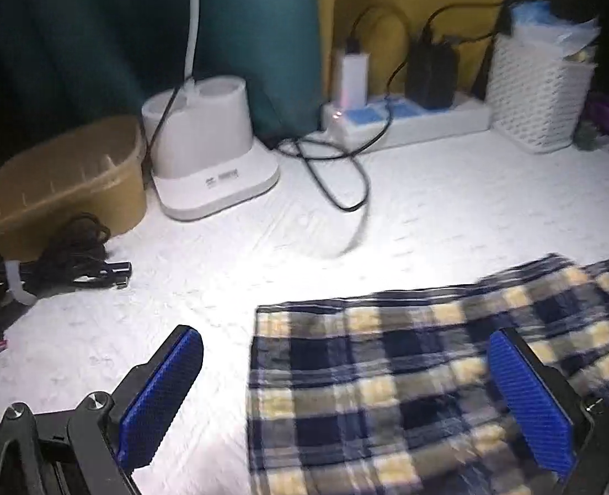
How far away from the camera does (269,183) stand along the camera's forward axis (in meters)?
0.27

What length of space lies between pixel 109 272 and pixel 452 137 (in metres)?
0.35

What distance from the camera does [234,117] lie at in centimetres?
26.4

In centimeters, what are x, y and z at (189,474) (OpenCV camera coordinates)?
(-5.8, 10.7, 12.9)

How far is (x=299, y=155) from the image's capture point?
0.31 meters

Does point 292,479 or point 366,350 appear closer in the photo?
point 292,479

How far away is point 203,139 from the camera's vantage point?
0.26 meters

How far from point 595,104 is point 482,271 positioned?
1.313 feet

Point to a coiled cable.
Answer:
(39,270)

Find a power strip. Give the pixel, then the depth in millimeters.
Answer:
(404, 122), 302 millimeters

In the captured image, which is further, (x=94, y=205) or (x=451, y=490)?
(x=94, y=205)

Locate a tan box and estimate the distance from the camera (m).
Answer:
(68,182), 0.199 m

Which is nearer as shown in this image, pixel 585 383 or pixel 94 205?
pixel 585 383

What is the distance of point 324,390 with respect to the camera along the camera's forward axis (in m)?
0.16

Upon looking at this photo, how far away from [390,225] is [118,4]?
0.28 meters

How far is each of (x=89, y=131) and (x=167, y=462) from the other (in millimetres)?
266

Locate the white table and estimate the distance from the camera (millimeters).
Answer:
[432, 211], 248 millimeters

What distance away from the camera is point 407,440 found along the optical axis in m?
0.14

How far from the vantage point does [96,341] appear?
0.581ft

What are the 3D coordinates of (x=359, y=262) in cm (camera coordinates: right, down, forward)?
(3.6, 1.0, 21.7)

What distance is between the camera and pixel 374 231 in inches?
9.26
